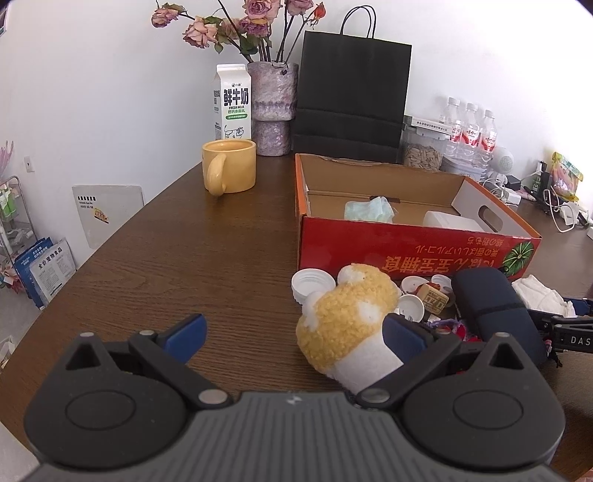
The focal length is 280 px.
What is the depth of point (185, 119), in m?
0.73
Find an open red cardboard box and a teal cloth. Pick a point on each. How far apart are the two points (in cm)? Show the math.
Open red cardboard box: at (408, 241), depth ≈ 25.7 cm
Teal cloth: at (369, 210), depth ≈ 31.3 cm
Difference across the image ≈ 4.5 cm
Depth difference = 31.3 − 25.7 = 5.6 cm
Total distance = √(difference across the image² + depth difference²) = √(4.5² + 5.6²) = 7.2 cm
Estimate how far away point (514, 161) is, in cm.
65.1
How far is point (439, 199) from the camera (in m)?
0.47
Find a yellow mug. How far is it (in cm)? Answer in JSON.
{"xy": [230, 167], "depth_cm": 43.1}
